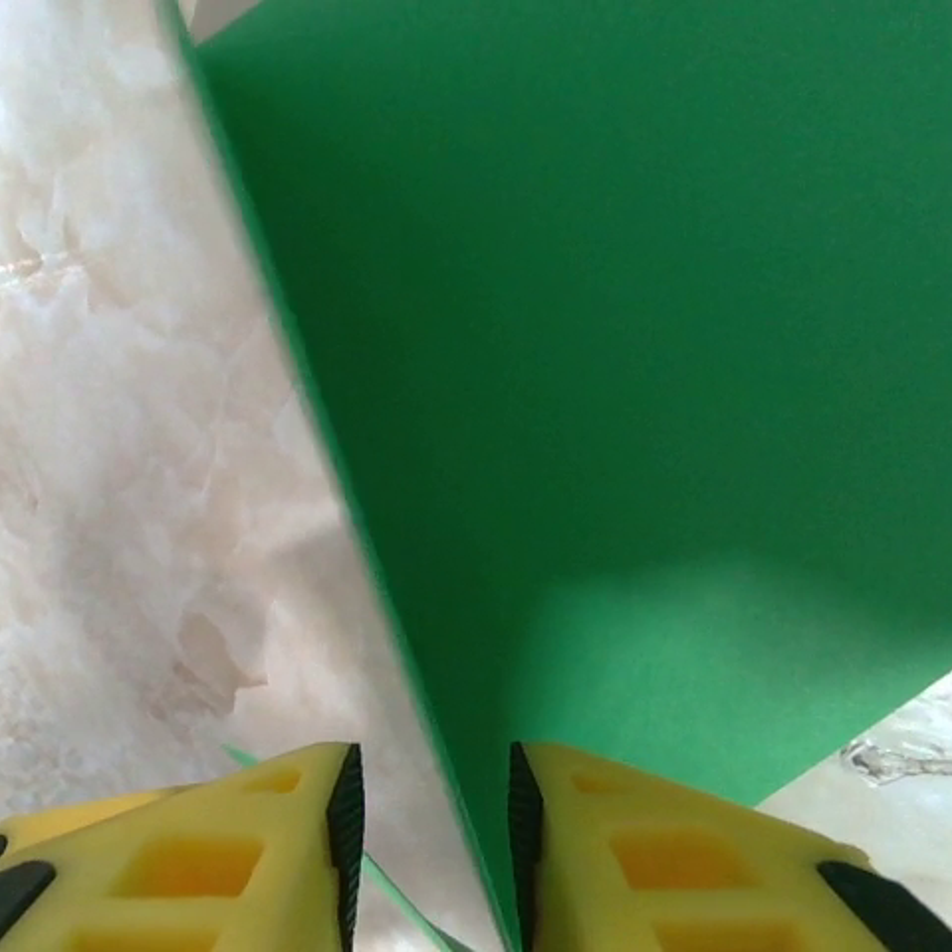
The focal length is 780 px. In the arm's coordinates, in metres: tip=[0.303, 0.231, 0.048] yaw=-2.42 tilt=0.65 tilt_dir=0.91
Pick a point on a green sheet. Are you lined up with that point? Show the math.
Green sheet: at (619, 266)
Spot straight below the gripper: (582, 612)
Offset right in the image ≈ -0.001 m
Offset up in the image ≈ 0.053 m
Image right, in the arm's axes = (cos(yaw), sin(yaw)) = (cos(-2.42), sin(-2.42)) = (-0.751, -0.661)
Image up, in the arm's axes = (-sin(yaw), cos(yaw)) = (0.661, -0.751)
Move = offset right × image right + offset up × image up = -0.001 × (-0.751, -0.661) + 0.053 × (0.661, -0.751) = (0.036, -0.039) m
Target = tip + move = (0.303, 0.231) + (0.036, -0.039) = (0.339, 0.192) m
Length of the move = √(0.036² + (-0.039)²) = 0.053 m
Lined up (within 0.02 m)? 0.053 ≥ 0.02, so no
